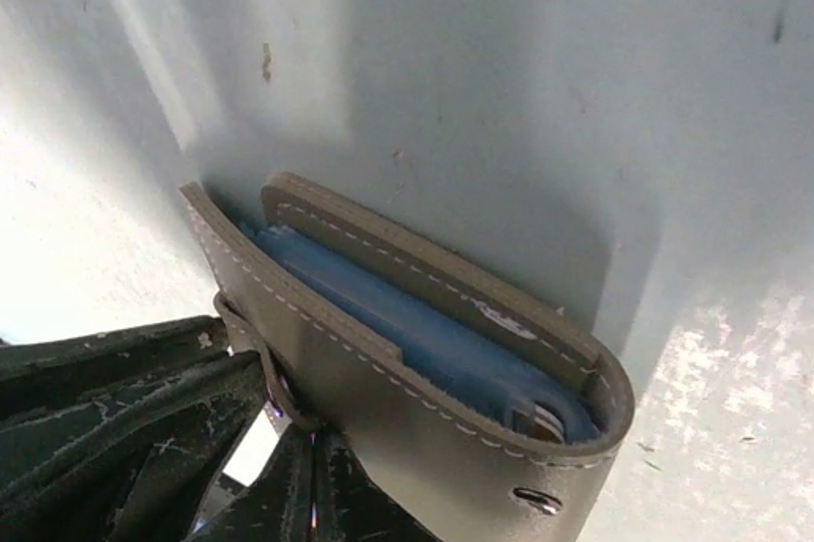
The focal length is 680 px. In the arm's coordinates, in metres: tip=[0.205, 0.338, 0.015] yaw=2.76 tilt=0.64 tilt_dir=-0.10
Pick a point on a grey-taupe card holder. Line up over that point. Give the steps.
Grey-taupe card holder: pixel (497, 486)
Going straight down, the gripper lands at: (351, 392)
Error right in the image ~ 0.037 m
Error up in the image ~ 0.046 m (measured parallel to the ground, though from here the point appears below the landing spot)
Image right, in the arm's axes = (cos(yaw), sin(yaw)) = (cos(2.76), sin(2.76)) = (-0.928, 0.372)
Image up, in the arm's axes = (-sin(yaw), cos(yaw)) = (-0.372, -0.928)
Move = error right * image right + error up * image up = 0.037 * (-0.928, 0.372) + 0.046 * (-0.372, -0.928) = (-0.051, -0.029) m
Goal = tip + move = (0.205, 0.338) + (-0.051, -0.029) = (0.154, 0.309) m
Length of the move = sqrt((-0.051)**2 + (-0.029)**2) = 0.059 m
Lined up before moving (within 0.02 m)? 0.059 >= 0.02, so no
